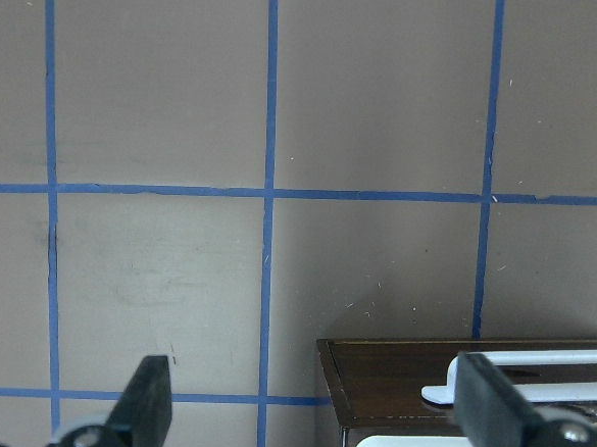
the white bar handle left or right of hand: Right
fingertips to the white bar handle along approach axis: 18.1 centimetres
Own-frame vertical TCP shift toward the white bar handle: Down
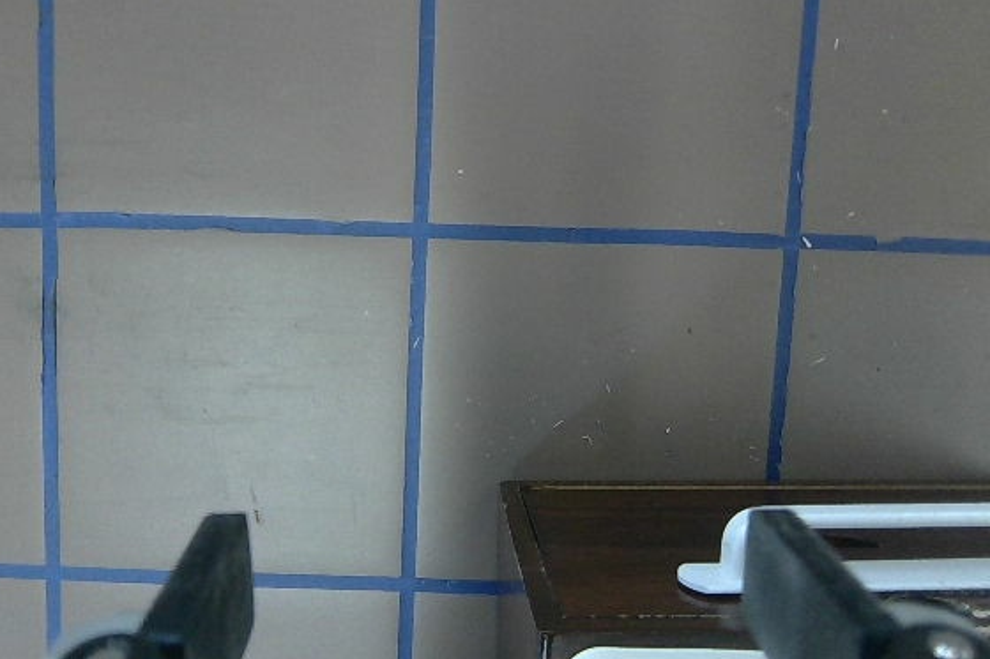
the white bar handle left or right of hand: Right
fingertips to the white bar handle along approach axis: 19.9 centimetres
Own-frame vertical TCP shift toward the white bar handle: Down
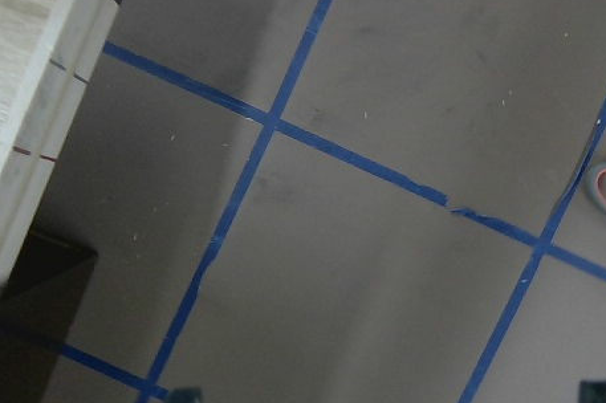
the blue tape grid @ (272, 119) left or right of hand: Left
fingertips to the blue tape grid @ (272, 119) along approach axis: 33.4 centimetres
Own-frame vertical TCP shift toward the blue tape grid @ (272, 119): Up
